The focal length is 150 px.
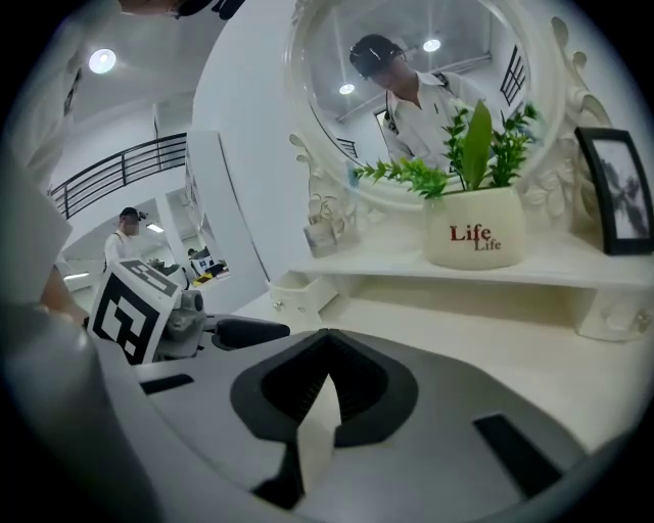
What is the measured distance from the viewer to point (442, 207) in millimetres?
133

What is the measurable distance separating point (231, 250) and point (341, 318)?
1.095 metres

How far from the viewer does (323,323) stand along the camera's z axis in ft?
0.889

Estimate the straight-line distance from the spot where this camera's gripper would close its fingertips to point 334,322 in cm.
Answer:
17.3

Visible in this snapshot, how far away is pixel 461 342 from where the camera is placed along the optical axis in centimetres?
14.4

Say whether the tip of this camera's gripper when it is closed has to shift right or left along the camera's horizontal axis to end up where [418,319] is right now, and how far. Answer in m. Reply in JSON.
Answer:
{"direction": "right", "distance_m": 0.146}

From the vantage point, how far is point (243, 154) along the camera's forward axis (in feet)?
2.332

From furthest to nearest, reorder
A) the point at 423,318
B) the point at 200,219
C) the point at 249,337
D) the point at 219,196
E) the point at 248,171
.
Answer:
the point at 200,219
the point at 219,196
the point at 248,171
the point at 423,318
the point at 249,337

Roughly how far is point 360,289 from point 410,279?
11.2 centimetres

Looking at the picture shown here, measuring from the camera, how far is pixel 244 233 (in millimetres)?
1118

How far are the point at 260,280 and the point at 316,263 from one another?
1.043 m

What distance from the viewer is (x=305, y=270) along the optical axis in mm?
317

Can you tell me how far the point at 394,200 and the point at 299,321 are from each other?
0.290m

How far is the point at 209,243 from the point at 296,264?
5.712 feet

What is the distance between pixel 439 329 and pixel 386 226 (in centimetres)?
21.0

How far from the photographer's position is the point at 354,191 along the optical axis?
30.7cm

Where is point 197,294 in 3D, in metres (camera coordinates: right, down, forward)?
(-0.134, 0.039, 0.128)

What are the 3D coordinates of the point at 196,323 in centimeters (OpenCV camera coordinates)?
(-13.2, 6.7, 12.0)

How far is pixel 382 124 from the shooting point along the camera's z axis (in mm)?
247

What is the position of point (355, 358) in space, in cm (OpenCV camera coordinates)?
(1.5, 5.6, 7.6)

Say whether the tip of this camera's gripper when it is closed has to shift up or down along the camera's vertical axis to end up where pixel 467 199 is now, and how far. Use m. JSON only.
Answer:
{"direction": "up", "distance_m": 0.107}

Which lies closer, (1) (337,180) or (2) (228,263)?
(1) (337,180)

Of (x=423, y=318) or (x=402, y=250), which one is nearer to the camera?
(x=423, y=318)

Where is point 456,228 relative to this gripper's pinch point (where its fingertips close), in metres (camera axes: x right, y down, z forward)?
(0.134, -0.082, 0.020)

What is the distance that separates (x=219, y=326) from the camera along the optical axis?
0.139 metres

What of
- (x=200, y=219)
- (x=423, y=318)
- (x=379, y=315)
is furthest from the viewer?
(x=200, y=219)

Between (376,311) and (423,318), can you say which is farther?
(376,311)
